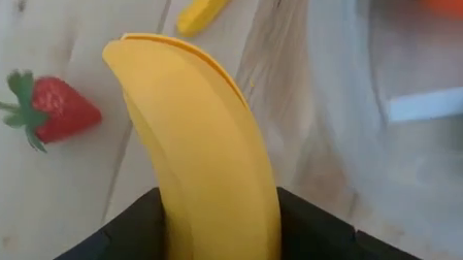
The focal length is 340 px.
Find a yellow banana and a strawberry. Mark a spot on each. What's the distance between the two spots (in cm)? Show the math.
Yellow banana: pixel (190, 114), depth ≈ 8.5 cm
Strawberry: pixel (55, 114), depth ≈ 15.1 cm
Gap across the image ≈ 6.0 cm
Depth gap = 15.1 − 8.5 = 6.6 cm
Total distance = √(gap across the image² + depth gap²) = √(6.0² + 6.6²) = 8.9 cm
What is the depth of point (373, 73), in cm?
16.2
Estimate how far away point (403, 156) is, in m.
0.163
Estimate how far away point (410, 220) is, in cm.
13.3
